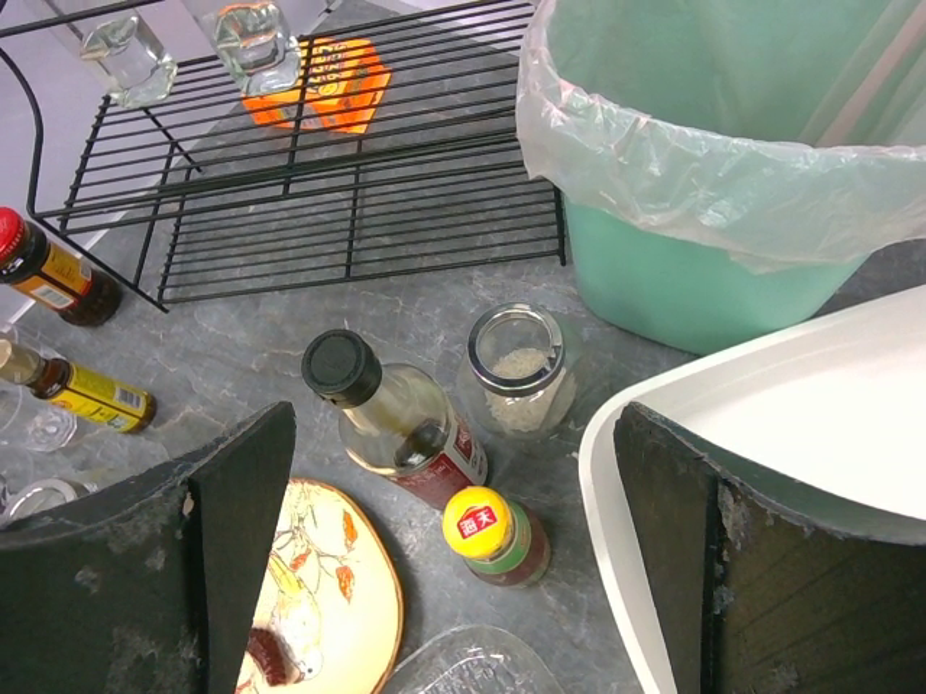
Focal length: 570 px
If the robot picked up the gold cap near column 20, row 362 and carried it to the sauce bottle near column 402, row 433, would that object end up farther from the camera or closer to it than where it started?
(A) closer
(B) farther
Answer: (A) closer
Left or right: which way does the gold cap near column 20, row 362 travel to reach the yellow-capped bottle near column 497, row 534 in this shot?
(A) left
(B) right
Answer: (B) right
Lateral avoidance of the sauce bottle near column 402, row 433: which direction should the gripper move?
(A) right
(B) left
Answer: (A) right
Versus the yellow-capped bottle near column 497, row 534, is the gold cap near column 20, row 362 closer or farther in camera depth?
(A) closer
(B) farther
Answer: (B) farther
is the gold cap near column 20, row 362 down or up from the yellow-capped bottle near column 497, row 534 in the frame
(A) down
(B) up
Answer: (B) up
